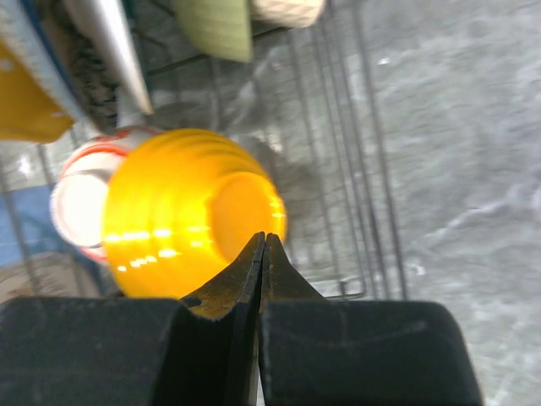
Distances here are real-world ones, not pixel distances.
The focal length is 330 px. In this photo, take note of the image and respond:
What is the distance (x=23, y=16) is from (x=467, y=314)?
0.973ft

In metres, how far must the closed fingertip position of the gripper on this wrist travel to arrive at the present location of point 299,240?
0.12

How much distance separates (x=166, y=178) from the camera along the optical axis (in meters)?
0.18

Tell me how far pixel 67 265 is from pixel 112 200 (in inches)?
6.71

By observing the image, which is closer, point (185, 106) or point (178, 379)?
point (178, 379)

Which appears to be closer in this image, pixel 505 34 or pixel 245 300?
pixel 245 300

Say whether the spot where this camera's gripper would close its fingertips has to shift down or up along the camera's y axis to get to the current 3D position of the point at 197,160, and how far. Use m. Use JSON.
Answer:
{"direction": "up", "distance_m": 0.041}

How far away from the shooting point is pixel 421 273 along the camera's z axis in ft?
0.81

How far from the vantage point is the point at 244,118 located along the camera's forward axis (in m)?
0.26

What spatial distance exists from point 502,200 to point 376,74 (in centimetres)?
12.4

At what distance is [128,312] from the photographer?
3.3 centimetres

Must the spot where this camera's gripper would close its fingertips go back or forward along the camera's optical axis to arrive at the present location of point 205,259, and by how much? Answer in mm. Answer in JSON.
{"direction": "forward", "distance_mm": 21}

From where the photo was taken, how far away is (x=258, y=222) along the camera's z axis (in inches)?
7.65

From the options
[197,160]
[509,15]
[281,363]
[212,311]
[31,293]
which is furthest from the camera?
[31,293]

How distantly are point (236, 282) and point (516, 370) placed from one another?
260mm

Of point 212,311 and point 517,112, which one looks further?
point 517,112

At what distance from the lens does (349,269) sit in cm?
25.8

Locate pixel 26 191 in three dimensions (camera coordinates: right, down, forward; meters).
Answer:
(-0.243, -0.009, 0.318)

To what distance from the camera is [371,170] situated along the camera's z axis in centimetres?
24.4

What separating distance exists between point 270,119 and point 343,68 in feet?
0.21

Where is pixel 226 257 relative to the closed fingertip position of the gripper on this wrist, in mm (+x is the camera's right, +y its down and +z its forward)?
(-21, 11, 23)

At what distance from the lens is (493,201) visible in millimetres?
228

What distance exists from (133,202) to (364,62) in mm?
180

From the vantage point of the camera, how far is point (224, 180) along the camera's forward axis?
0.18m

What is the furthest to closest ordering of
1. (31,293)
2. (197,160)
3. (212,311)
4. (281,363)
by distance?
(31,293) > (197,160) > (212,311) > (281,363)

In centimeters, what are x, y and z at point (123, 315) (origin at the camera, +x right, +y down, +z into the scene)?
(-1.5, 1.1, 3.3)

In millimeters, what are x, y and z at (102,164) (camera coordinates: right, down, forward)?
(-110, -23, 209)
